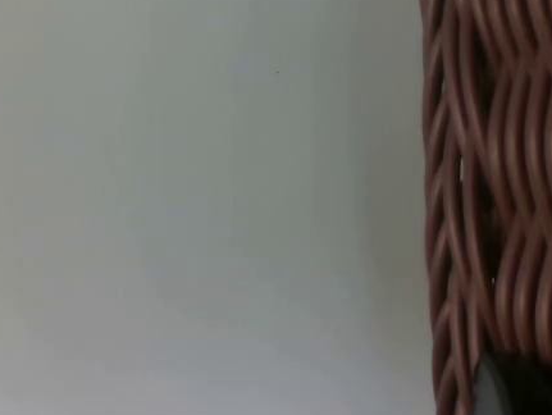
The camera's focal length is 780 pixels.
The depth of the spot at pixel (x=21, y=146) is 25.7cm.
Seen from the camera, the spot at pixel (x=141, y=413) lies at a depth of 27.1cm.
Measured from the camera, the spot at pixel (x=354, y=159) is 30.8cm away.
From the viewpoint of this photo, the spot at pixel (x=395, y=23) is 31.7cm away.
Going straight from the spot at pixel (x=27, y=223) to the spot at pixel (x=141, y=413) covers 7.6cm.
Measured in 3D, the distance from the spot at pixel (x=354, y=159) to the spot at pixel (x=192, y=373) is 10.2cm.
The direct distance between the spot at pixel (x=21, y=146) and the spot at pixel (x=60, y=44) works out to 3.7cm.
